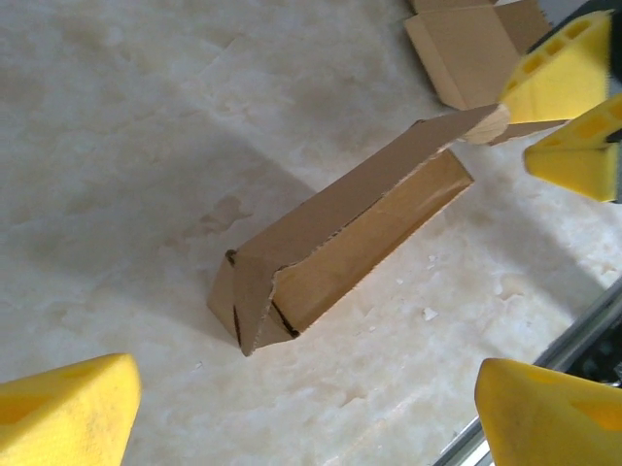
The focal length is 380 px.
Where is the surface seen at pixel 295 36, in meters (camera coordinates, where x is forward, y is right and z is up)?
(0.428, -0.010, 0.225)

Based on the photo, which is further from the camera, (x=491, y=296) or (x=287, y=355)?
(x=491, y=296)

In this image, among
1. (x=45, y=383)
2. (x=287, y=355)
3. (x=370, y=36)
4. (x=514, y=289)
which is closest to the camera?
(x=45, y=383)

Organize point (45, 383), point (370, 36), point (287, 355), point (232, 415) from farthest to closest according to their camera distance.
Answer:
1. point (370, 36)
2. point (287, 355)
3. point (232, 415)
4. point (45, 383)

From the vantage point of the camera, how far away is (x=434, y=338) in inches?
14.33

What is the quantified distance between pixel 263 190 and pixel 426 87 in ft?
0.84

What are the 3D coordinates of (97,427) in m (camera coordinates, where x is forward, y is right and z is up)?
(0.077, -0.042, -0.039)

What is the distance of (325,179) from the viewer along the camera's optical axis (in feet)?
1.25

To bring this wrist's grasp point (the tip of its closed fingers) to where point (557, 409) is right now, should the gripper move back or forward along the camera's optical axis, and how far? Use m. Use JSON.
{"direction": "back", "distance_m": 0.027}

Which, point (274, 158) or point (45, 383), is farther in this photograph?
point (274, 158)

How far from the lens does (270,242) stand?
166 millimetres

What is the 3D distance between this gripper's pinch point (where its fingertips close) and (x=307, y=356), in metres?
0.24

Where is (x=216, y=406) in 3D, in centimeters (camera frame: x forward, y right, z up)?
(29.1, -6.8, -13.0)

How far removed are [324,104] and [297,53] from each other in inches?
2.65

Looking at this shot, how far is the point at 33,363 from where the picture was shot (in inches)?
10.46

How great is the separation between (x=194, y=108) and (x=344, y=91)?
165mm

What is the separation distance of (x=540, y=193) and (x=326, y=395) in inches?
14.25

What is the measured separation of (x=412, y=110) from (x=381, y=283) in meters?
0.22

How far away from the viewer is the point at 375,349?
0.34 metres

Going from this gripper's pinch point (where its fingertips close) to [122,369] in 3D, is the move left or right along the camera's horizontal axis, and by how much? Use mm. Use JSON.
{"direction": "left", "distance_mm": 43}

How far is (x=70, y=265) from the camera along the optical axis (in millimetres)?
291

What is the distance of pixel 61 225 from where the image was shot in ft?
0.98

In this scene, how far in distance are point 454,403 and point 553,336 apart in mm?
149

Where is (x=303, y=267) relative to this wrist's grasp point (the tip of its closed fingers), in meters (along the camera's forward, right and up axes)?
(0.091, -0.001, 0.019)

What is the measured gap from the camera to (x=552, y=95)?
0.684ft

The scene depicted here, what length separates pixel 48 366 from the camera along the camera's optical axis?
10.53 inches

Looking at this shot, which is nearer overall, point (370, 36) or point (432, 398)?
point (432, 398)
